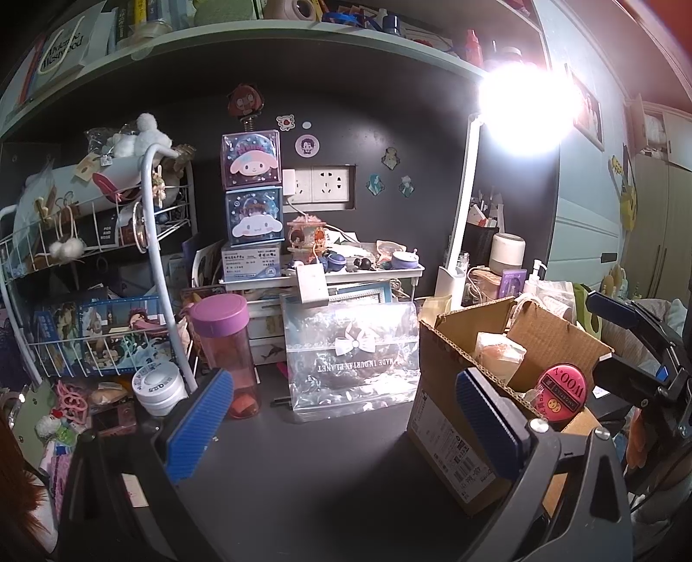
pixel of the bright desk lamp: (x=459, y=216)
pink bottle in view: 1.
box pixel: (x=440, y=381)
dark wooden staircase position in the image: Not visible.
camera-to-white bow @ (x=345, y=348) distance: 39.1 cm.
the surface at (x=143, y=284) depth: 44.4 cm.
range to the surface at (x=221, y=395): 9.5 cm.
